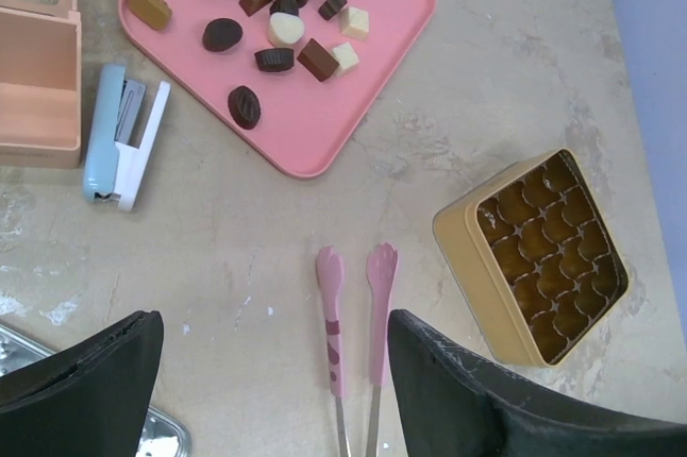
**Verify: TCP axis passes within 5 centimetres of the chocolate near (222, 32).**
No.

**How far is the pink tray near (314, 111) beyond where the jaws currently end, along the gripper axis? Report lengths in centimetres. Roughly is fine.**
30

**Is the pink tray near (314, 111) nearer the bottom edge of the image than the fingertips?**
No.

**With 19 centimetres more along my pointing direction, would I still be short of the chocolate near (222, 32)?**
Yes.

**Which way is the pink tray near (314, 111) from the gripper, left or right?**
right

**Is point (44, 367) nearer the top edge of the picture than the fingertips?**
No.

